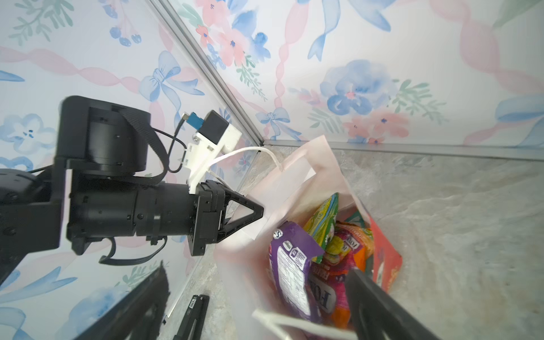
### how far left-right is the purple packet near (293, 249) relative to the hand
4.6 centimeters to the right.

### Given the gripper's current pointing direction, how far ahead of the fingertips is the purple packet?
10.6 centimeters.

